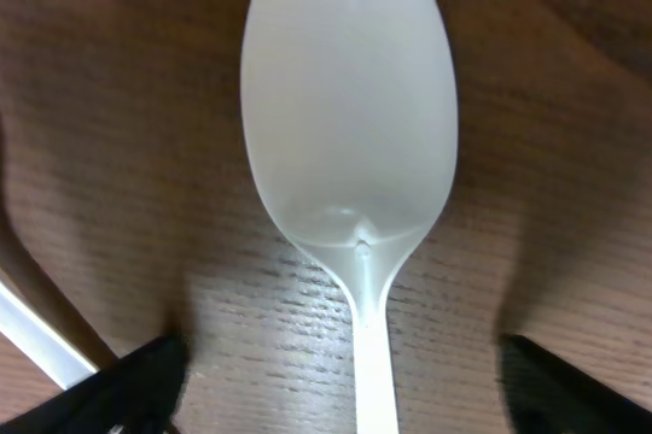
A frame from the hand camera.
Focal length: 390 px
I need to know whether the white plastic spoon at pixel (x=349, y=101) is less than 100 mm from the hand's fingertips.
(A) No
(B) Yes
(B) Yes
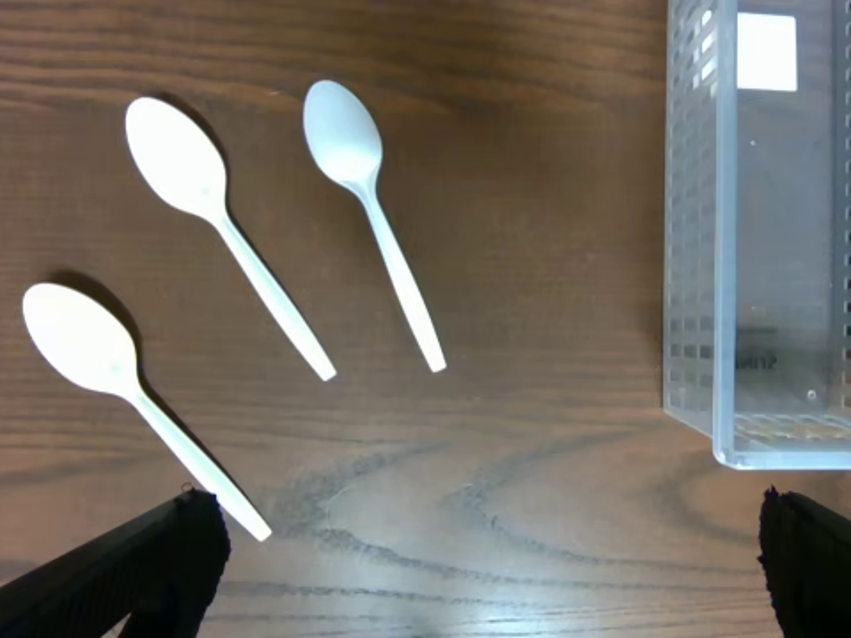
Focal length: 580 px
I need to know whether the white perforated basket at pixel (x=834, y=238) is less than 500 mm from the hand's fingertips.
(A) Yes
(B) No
(A) Yes
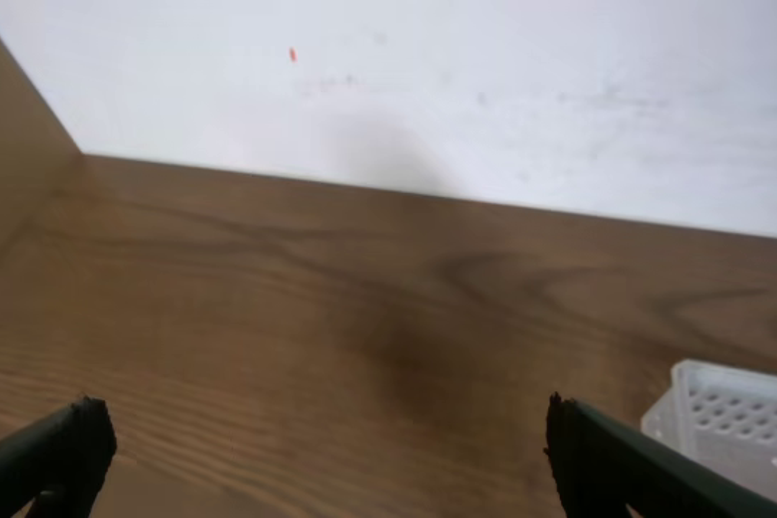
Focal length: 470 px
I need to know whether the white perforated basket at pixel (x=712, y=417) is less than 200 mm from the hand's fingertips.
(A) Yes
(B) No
(B) No
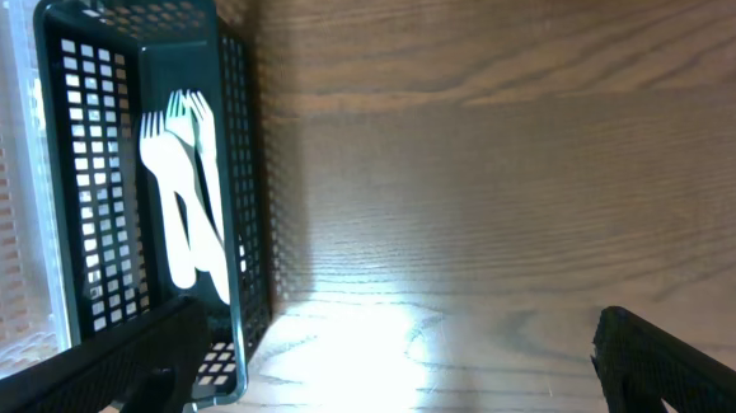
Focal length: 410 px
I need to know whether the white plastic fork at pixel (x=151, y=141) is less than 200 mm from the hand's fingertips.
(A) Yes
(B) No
(B) No
